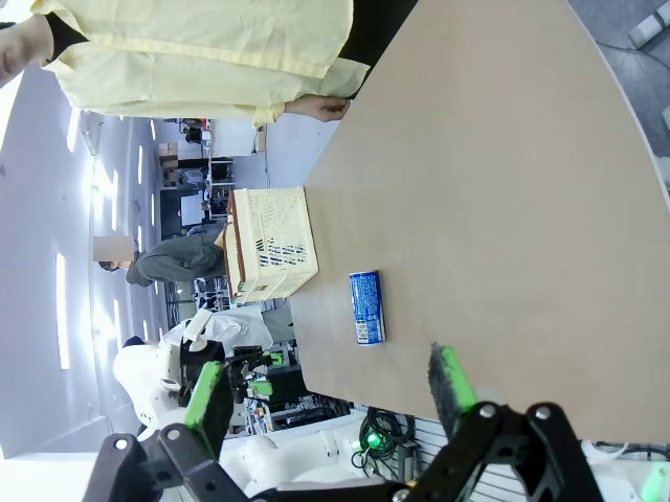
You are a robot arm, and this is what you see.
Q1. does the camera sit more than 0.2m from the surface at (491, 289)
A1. Yep.

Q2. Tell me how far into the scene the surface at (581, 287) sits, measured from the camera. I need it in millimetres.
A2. 300

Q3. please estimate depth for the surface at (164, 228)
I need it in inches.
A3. 184.9

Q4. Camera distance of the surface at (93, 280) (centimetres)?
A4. 386.6

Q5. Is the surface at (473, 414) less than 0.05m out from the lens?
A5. Nope.

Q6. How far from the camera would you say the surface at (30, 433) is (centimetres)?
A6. 186.2

